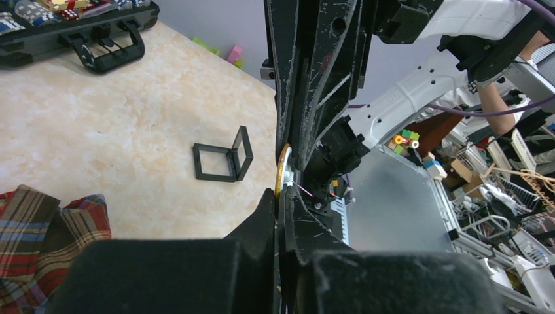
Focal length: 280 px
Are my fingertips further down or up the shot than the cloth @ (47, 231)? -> Up.
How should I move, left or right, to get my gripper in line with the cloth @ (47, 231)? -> left
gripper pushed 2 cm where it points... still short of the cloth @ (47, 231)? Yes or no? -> Yes.
